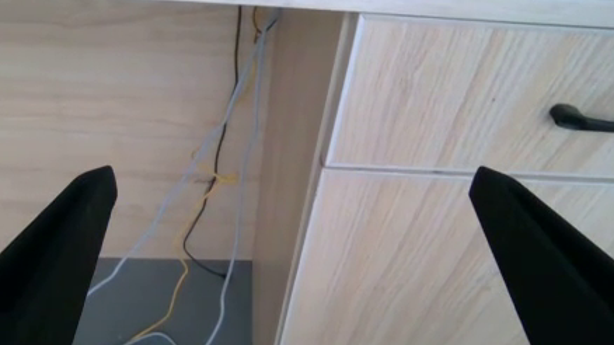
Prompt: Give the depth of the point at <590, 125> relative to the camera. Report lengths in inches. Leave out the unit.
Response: 12.7

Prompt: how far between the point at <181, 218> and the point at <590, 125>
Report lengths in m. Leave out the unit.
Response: 0.938

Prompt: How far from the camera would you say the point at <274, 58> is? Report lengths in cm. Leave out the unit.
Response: 76.9

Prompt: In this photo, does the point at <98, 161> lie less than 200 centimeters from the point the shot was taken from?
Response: yes

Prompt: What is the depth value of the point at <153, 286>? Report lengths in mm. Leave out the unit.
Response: 1146

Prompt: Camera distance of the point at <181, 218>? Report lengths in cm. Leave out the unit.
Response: 111.5

